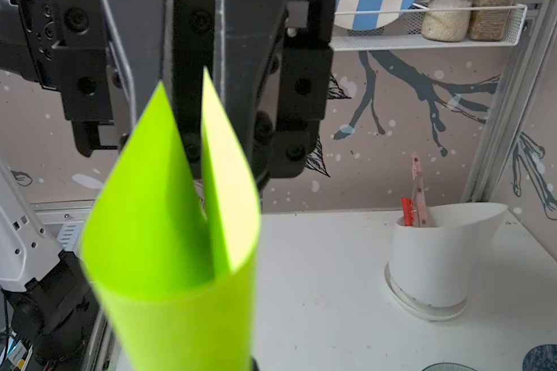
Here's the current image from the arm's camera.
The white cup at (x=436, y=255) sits 49.8 centimetres from the camera.
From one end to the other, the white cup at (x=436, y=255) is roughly 16.2 centimetres.
